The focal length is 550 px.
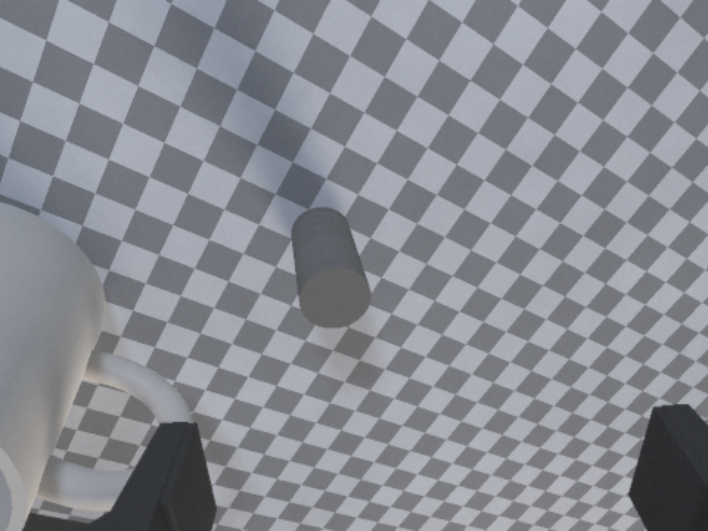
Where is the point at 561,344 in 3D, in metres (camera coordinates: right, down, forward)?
(0.087, 0.033, 0.232)

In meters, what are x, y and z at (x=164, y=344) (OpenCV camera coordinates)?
(-0.068, 0.029, 0.202)

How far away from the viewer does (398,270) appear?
20.1 centimetres

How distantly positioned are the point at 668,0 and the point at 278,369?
18.1 cm

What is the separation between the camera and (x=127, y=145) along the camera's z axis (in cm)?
16.5

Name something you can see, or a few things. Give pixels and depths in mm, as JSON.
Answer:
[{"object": "cylinder", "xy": [328, 269], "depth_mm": 149}]

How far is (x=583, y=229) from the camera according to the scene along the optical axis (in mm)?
204

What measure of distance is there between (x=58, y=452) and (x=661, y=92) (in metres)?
0.26

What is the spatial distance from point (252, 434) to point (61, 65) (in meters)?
0.15

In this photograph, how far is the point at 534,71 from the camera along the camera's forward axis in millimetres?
172

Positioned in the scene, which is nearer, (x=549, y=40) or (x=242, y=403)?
(x=549, y=40)

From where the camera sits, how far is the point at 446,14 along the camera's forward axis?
0.524 feet

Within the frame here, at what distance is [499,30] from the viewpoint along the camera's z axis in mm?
164

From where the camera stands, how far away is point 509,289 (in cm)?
21.3

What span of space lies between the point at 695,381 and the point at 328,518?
185 mm

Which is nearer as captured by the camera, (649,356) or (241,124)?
(241,124)

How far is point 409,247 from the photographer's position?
0.20 metres

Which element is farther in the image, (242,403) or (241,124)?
(242,403)
